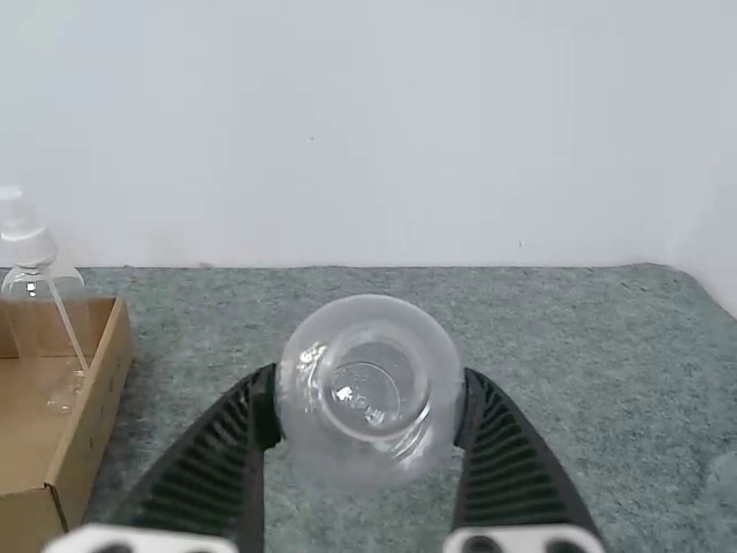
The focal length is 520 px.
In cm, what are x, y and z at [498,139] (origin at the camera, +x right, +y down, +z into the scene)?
(11.4, -13.2, 50.0)

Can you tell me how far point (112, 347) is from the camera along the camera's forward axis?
0.361 m

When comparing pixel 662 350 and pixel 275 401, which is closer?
pixel 275 401

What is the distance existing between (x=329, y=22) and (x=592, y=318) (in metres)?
0.368

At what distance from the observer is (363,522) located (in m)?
0.303

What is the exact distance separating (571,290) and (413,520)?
333 millimetres

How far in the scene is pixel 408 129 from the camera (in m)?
0.482

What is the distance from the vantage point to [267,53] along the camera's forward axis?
16.97 inches

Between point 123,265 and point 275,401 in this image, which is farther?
point 123,265

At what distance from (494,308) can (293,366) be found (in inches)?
16.66

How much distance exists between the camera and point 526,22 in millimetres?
445

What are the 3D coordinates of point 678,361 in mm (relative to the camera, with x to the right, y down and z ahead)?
(277, 78, 482)

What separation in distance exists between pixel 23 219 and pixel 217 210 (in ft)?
0.693

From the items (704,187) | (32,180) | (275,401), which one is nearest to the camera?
(275,401)

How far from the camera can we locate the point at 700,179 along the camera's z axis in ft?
1.834

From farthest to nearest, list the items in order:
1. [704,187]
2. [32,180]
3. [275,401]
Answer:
[704,187], [32,180], [275,401]

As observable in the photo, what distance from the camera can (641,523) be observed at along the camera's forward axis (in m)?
0.339

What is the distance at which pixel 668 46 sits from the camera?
472 millimetres

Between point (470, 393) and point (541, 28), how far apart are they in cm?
42.7

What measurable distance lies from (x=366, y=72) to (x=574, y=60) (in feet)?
0.615

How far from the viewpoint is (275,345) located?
439 mm

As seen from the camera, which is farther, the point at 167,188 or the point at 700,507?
the point at 167,188

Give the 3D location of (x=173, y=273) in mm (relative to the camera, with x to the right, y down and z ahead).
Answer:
(-203, -4, 513)
